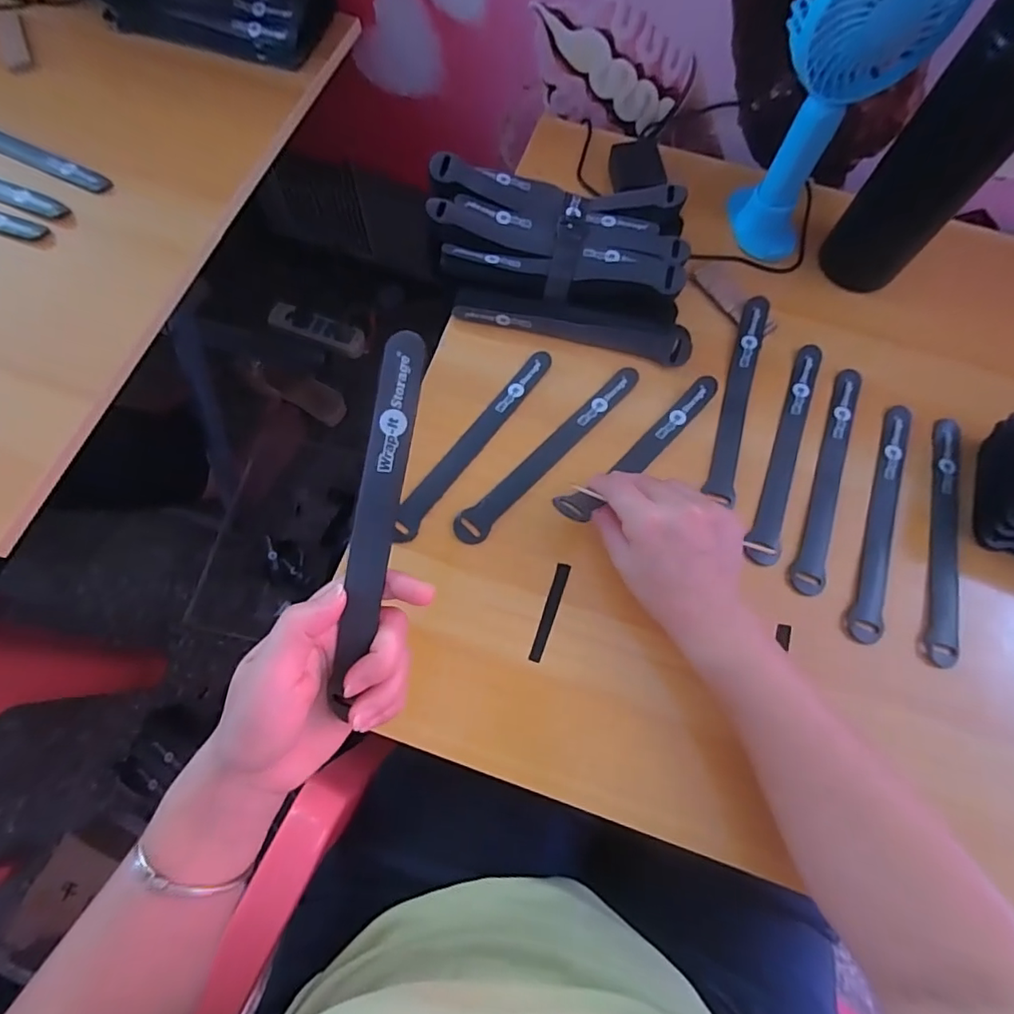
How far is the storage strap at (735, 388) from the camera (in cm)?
43.2
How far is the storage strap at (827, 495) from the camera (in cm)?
40.9
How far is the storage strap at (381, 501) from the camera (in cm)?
26.2
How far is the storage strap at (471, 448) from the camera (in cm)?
41.6
